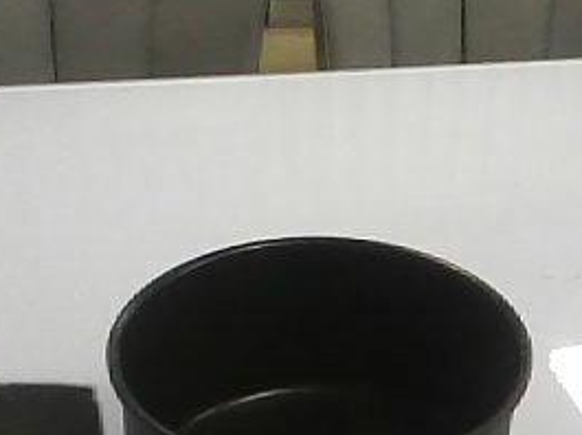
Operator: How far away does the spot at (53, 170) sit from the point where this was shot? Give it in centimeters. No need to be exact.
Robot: approx. 77cm
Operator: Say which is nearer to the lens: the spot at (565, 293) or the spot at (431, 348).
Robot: the spot at (431, 348)
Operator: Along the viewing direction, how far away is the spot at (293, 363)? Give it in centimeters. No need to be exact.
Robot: approx. 54cm
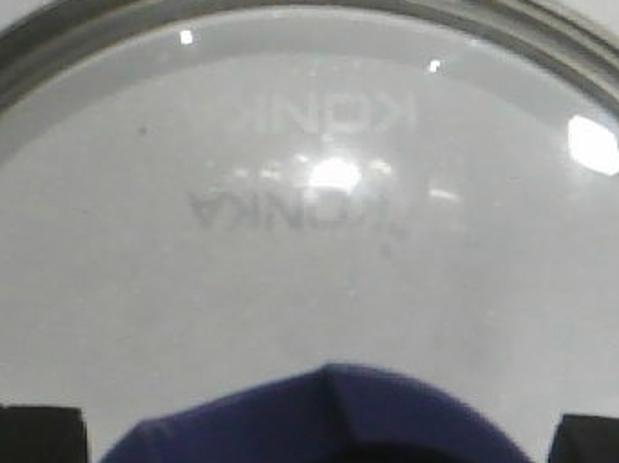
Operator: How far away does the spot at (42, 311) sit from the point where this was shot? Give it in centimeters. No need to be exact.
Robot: approx. 16cm
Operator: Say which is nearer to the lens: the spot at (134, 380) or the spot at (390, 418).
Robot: the spot at (390, 418)
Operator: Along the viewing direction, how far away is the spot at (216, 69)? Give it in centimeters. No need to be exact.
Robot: approx. 16cm
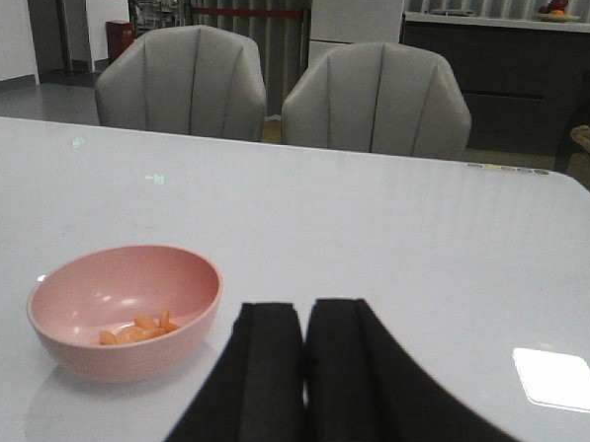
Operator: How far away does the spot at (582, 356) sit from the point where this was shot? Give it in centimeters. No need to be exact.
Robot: approx. 41cm
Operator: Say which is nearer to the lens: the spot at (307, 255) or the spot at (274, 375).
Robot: the spot at (274, 375)
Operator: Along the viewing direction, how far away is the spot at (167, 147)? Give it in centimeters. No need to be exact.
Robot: approx. 86cm
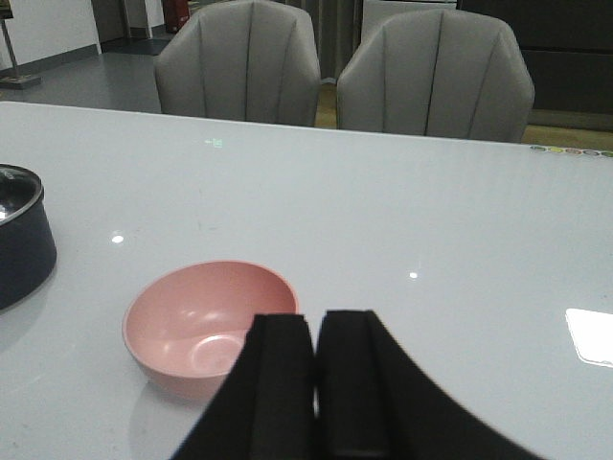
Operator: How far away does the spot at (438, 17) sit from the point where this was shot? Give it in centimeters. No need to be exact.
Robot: approx. 119cm
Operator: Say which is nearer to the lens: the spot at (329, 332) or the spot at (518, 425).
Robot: the spot at (329, 332)
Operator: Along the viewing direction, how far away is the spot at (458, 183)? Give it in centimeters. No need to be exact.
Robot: approx. 69cm
